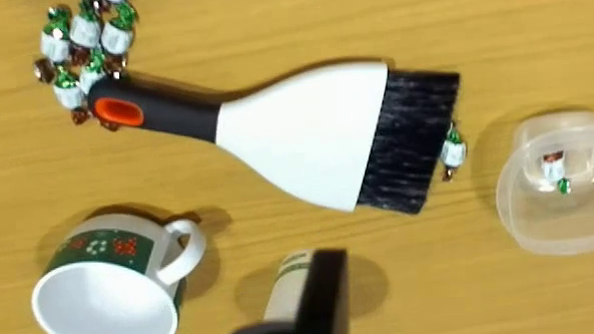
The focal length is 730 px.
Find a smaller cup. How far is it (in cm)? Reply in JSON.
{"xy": [108, 286], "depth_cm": 70.6}
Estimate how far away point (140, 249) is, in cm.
62.7
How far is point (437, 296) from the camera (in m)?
0.762
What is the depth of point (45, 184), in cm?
65.8
